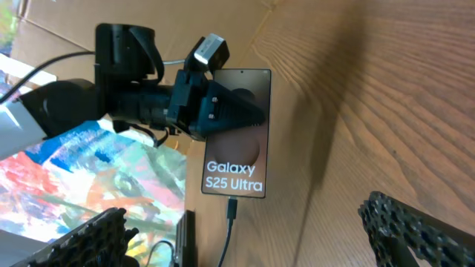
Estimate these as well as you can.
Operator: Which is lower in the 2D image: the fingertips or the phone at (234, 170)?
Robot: the fingertips
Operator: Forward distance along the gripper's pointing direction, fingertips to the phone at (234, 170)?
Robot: approximately 161 mm
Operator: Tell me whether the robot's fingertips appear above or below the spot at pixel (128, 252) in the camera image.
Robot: above
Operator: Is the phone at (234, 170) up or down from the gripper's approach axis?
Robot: down
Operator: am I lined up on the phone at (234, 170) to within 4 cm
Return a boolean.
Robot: false
